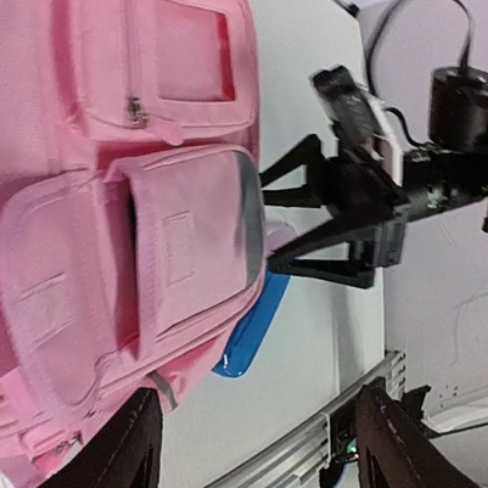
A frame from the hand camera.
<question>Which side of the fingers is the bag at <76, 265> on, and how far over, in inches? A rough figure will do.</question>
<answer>left by 4 inches</answer>
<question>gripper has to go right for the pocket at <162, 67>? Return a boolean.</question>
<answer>false</answer>
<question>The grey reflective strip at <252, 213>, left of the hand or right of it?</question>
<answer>left</answer>
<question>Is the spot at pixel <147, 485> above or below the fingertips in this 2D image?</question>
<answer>below</answer>
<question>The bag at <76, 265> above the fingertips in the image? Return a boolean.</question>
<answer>true</answer>
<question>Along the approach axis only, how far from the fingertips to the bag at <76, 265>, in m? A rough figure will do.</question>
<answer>0.10 metres</answer>
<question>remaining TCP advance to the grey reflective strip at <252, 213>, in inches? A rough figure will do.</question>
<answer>8 inches</answer>
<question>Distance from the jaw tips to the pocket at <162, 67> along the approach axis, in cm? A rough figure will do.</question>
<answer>19 centimetres</answer>
